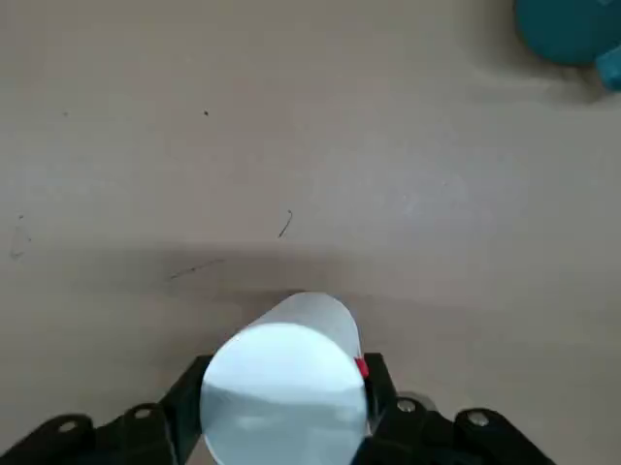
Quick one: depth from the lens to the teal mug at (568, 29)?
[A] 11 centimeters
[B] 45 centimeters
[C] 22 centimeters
C
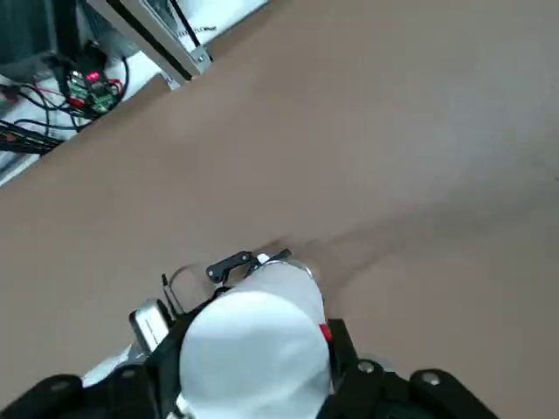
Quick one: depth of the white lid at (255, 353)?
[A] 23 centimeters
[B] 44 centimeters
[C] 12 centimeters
C
